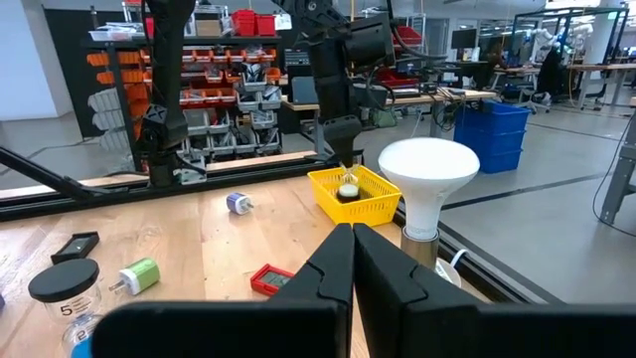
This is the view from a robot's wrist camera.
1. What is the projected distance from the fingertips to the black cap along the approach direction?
12.0 centimetres
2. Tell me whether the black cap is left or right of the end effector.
Left
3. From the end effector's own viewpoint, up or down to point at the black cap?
Down
